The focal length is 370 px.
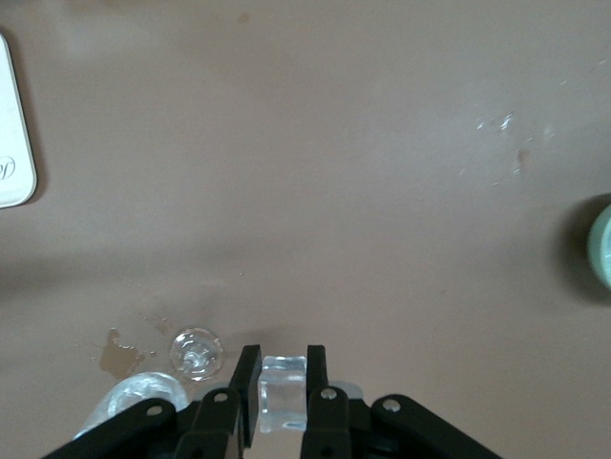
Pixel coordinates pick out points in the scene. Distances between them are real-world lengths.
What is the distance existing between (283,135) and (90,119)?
0.240m

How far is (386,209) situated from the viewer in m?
0.444

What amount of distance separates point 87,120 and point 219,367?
1.148 feet

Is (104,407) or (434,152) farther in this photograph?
(434,152)

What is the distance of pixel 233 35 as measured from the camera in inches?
17.08

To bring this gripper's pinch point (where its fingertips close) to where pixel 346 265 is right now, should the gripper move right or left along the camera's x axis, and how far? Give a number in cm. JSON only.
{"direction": "right", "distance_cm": 5.8}

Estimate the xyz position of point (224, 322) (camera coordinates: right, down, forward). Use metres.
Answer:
(-0.105, 0.116, 0.466)

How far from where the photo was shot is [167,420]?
0.106 metres

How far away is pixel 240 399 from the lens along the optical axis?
0.117 meters

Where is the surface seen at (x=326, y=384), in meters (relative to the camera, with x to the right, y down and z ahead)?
(0.006, 0.051, 0.123)

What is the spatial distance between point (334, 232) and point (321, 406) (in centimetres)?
34.4

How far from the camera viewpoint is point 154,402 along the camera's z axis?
4.34 inches

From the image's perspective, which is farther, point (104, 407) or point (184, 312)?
point (184, 312)

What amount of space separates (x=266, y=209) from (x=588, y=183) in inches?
14.99

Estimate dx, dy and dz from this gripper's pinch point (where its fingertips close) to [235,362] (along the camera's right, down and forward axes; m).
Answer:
(-0.082, 0.109, 0.307)

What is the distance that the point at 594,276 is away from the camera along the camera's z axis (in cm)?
43.7

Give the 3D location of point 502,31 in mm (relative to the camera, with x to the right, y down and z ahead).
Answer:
(223, -229, 419)

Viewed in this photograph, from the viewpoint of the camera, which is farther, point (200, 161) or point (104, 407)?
point (200, 161)

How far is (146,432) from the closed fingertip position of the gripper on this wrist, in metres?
0.072

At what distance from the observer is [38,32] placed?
0.444 m

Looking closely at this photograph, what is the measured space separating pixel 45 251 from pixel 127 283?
0.114 meters

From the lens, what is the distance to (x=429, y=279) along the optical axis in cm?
44.9

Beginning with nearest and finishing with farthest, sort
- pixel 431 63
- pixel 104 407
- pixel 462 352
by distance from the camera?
pixel 104 407 < pixel 431 63 < pixel 462 352

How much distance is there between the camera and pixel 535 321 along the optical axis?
0.446 m

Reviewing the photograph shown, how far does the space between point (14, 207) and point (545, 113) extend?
0.659 meters

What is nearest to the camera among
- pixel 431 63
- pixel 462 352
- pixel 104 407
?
pixel 104 407

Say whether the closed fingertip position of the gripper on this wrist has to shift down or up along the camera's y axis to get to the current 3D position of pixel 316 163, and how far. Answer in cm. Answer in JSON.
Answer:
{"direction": "up", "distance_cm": 14.0}
